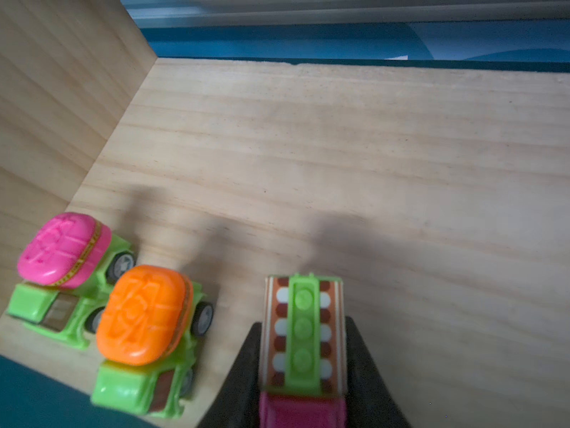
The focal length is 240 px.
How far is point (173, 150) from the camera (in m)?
0.160
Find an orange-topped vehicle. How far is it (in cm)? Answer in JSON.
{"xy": [157, 315], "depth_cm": 8.1}
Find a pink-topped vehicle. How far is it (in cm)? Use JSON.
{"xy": [76, 257], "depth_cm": 9.9}
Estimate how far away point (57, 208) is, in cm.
13.5
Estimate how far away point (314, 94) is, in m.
0.163
